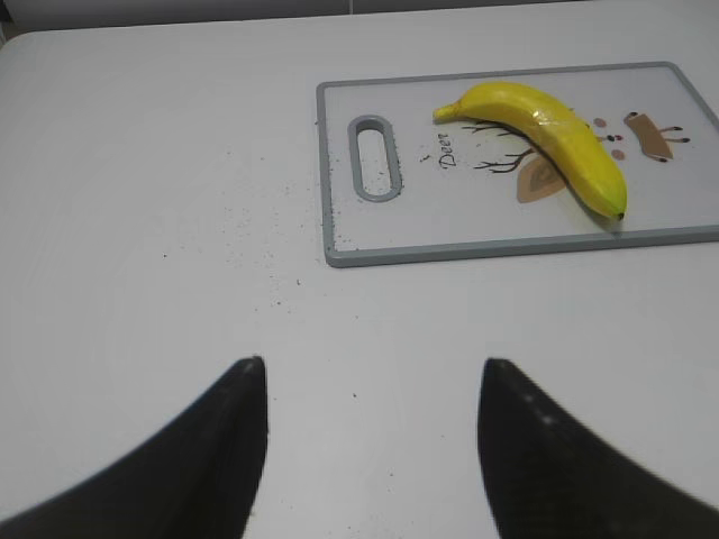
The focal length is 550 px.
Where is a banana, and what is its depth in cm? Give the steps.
Pixel: (555, 129)
Edge pixels: (466, 93), (624, 182)
Size in the image = √((624 − 466)² + (182 − 93)²) = 181 px
True size ≈ 15.6 cm
Depth = focal length × true size ÷ size in the image = 550 × 15.6 ÷ 181 = 47.4 cm
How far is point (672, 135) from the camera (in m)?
0.484
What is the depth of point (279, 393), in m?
0.354
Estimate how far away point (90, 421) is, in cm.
34.7
